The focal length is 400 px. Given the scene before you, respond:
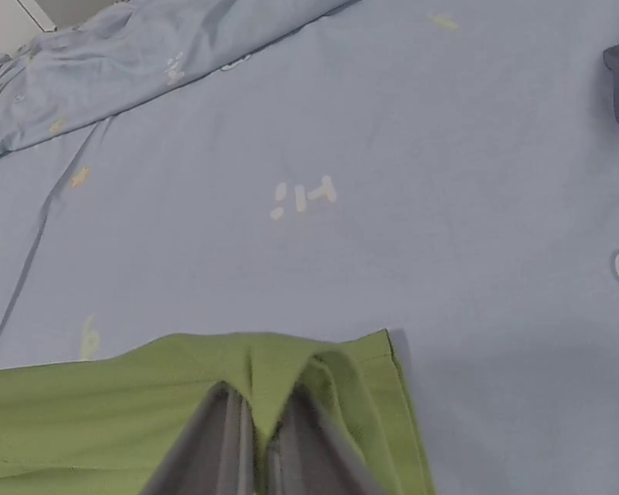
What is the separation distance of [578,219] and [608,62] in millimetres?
124

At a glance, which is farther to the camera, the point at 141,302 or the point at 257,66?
the point at 257,66

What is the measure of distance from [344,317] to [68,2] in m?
1.306

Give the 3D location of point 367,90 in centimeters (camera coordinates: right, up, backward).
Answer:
(5.2, 13.3, -32.6)

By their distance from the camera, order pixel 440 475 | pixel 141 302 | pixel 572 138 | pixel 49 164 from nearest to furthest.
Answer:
pixel 440 475, pixel 572 138, pixel 141 302, pixel 49 164

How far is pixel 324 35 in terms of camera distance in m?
0.398

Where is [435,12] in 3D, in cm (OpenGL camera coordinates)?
(13.3, 22.8, -35.0)

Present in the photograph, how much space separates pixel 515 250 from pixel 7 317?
1.449 ft

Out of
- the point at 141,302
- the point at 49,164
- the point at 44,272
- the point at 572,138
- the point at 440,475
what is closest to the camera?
the point at 440,475

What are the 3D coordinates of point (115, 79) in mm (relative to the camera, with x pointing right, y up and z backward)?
(-273, 234, -487)

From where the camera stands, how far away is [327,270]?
253 mm

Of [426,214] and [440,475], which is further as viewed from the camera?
[426,214]

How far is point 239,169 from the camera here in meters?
0.330

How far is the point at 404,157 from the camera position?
0.906ft

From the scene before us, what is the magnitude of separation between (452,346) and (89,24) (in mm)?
938

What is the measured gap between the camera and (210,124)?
382mm

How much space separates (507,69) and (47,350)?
444 mm

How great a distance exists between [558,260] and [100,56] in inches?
24.04

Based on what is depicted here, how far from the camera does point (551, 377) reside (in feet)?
0.589

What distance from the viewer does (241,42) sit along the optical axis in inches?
16.72

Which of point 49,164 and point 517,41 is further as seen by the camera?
point 49,164

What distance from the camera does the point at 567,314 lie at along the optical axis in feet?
0.623

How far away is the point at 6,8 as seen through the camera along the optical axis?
2.735 feet
